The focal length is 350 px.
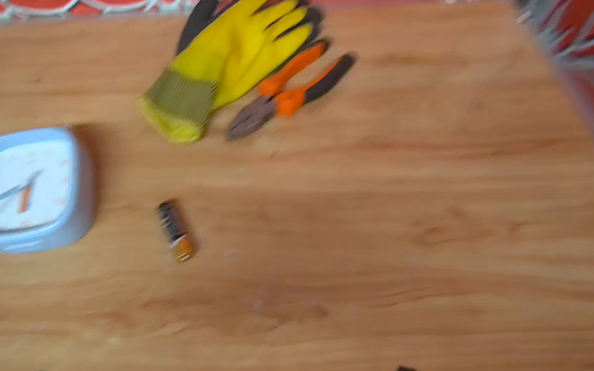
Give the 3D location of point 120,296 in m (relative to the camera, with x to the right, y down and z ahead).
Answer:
(-0.137, 0.081, 0.251)

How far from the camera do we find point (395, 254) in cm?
30.0

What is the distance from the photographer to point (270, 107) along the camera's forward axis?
35.9 cm

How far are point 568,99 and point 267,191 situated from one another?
31.3cm

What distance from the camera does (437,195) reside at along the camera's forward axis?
33.3 cm

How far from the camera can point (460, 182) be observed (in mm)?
342

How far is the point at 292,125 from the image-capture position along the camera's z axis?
1.168 feet

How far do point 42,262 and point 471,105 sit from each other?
42.1cm

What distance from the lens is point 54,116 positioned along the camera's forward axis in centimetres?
32.7

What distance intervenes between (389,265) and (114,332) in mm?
215

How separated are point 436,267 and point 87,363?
268 mm

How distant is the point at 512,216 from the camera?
0.331 metres

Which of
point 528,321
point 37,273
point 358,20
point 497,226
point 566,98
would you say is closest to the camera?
point 37,273

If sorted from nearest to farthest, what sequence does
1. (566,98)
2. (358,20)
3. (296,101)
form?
(296,101) < (566,98) < (358,20)

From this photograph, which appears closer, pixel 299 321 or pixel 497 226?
pixel 299 321

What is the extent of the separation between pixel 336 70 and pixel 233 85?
10.9 centimetres

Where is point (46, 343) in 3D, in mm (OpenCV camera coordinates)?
(-183, 109, 226)

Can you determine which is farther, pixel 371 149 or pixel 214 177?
pixel 371 149

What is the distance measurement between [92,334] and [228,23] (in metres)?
0.321

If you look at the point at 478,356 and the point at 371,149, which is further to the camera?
the point at 371,149

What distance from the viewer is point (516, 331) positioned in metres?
0.282

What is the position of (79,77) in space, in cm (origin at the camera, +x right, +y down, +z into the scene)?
(-24.7, -11.5, 36.0)

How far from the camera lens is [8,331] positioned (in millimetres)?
225
